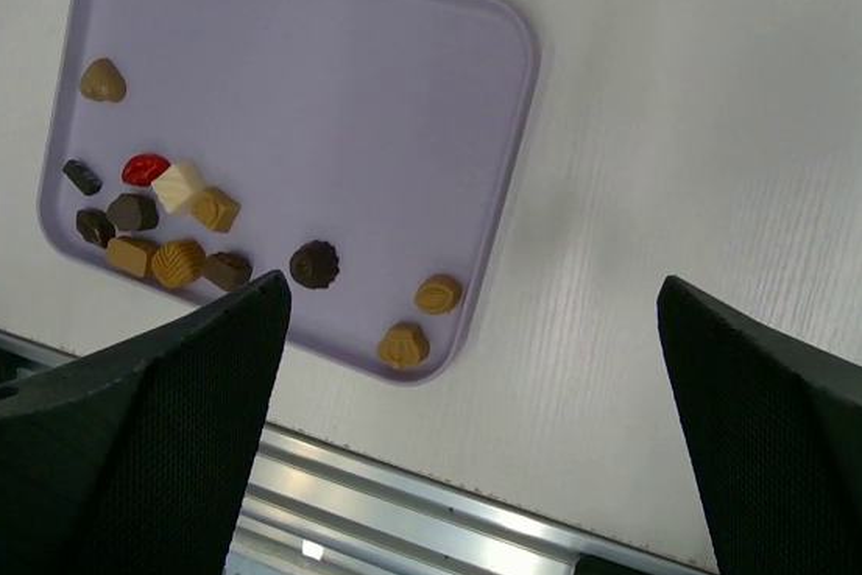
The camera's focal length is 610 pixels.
Toward the lilac tray at (x=349, y=100), the chocolate at (x=315, y=262) must move in the image in this vertical direction: up.
On the horizontal axis of the image, the chocolate at (x=315, y=262) is positioned relative to the gripper on the left.
The correct sideways move for the gripper to line up with the lilac tray at (x=349, y=100) is to the left.
